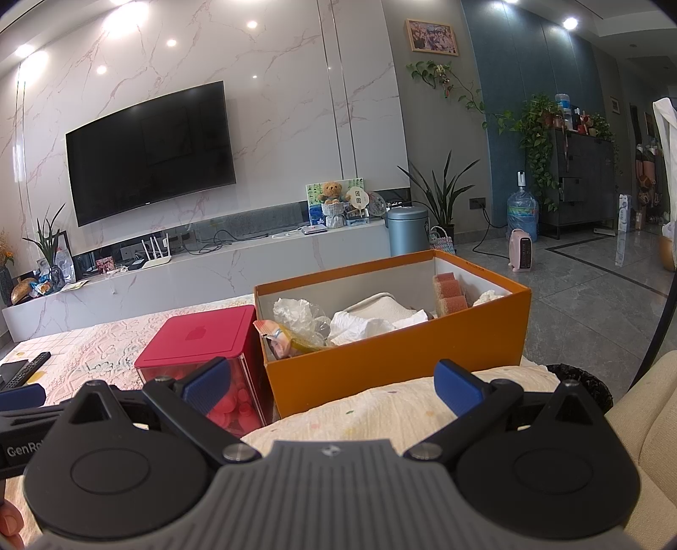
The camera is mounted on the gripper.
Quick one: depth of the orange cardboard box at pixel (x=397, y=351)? 0.270 m
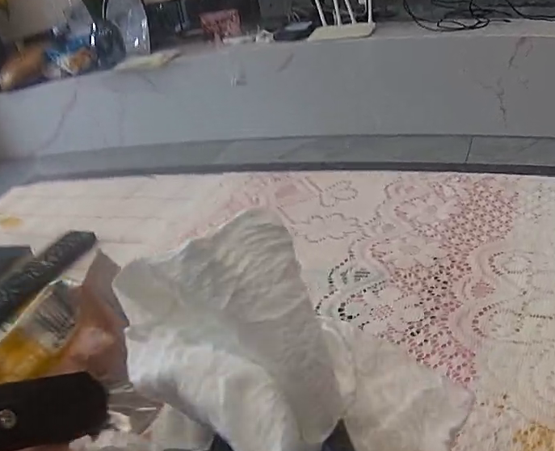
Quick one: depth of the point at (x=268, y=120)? 1.888 m
